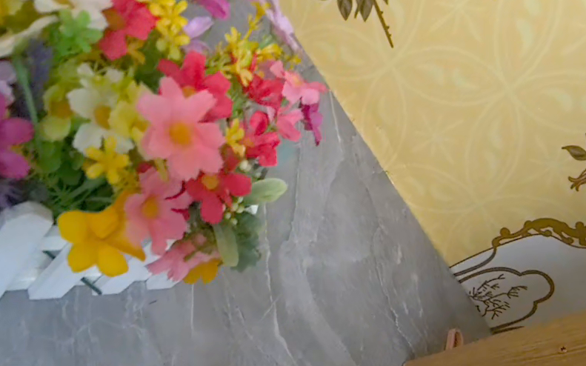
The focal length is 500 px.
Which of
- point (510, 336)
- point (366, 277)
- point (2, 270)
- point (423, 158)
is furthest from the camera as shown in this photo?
point (423, 158)

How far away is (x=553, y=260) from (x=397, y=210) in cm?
19.0

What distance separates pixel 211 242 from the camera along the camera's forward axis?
8.39 inches

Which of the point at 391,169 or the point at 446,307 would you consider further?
the point at 391,169

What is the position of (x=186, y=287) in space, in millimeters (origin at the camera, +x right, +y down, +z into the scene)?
(-79, 75, 368)

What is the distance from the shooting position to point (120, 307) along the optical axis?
0.331 metres

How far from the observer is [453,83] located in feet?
1.799

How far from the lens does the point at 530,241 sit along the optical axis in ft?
1.864

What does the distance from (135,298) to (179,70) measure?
0.599 ft

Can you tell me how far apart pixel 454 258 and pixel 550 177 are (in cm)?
15.2

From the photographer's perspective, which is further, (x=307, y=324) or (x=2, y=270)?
(x=307, y=324)

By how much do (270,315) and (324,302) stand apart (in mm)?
64

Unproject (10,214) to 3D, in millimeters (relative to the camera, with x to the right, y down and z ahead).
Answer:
(-109, 13, 199)

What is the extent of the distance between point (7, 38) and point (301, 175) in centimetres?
35.2

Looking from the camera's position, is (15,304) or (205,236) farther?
(15,304)

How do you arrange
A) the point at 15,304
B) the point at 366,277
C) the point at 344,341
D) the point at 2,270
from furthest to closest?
the point at 366,277 → the point at 344,341 → the point at 15,304 → the point at 2,270

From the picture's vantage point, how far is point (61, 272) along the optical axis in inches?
10.78

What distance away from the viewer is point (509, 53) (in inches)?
20.04

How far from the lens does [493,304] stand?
62.2 cm

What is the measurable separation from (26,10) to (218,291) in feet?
0.794

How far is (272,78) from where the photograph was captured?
0.244 m

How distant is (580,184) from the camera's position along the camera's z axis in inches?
20.42

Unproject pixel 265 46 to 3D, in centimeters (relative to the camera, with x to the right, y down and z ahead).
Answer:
(-1.3, -6.2, 26.1)
